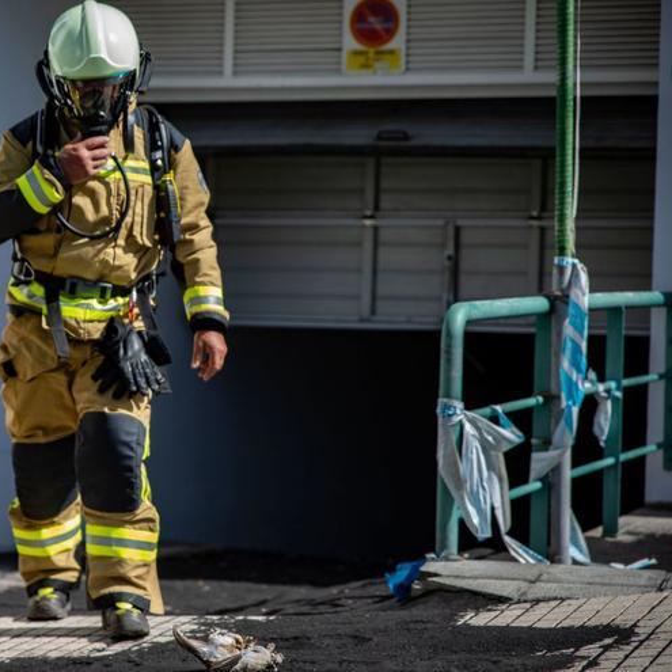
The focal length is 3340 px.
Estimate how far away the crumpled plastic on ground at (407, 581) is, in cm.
1250.3
